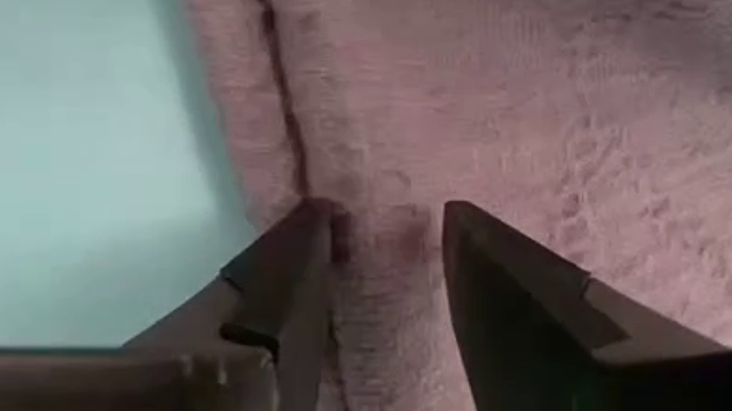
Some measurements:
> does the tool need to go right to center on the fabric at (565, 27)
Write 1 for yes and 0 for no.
1
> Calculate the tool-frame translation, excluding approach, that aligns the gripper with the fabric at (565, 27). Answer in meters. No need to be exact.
The gripper should go 0.04 m to the right and 0.03 m up.
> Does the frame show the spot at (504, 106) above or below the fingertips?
The spot at (504, 106) appears above the fingertips in the frame.
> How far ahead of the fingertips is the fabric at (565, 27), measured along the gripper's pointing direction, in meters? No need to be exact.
0.03 m in the pointing direction.
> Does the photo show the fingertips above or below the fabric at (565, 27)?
The fingertips appear below the fabric at (565, 27) in the photo.
